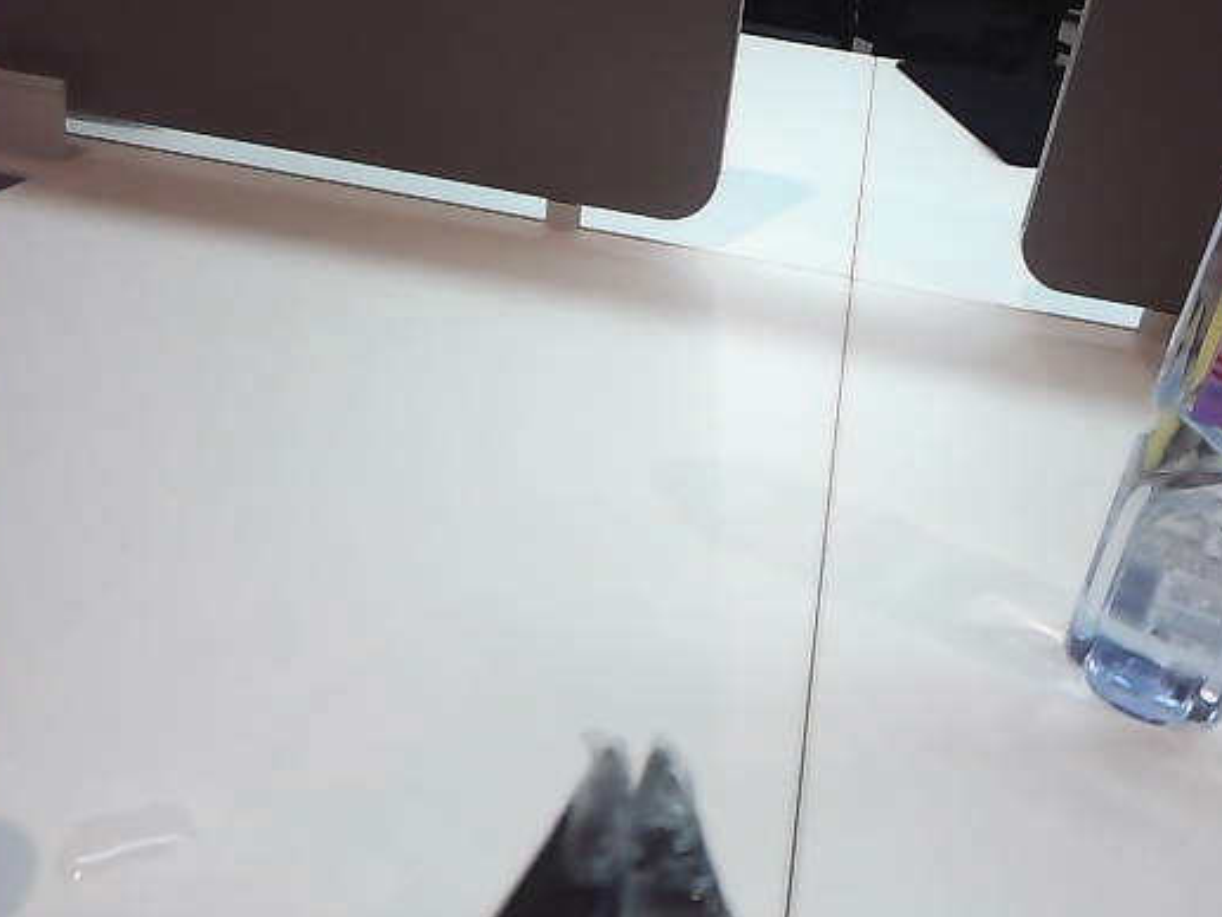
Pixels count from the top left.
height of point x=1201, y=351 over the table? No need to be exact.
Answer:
Approx. 141 mm
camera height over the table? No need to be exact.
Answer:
Approx. 280 mm
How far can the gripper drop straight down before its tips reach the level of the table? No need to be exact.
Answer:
Approx. 202 mm
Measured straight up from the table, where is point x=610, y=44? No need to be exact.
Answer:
Approx. 131 mm
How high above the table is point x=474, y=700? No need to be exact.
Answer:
Approx. 0 mm
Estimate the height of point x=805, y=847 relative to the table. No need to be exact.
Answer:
Approx. 0 mm
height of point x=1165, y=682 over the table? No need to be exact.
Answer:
Approx. 16 mm
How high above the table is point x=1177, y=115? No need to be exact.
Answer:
Approx. 148 mm
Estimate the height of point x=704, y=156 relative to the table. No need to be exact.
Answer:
Approx. 72 mm
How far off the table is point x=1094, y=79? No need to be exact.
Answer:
Approx. 160 mm
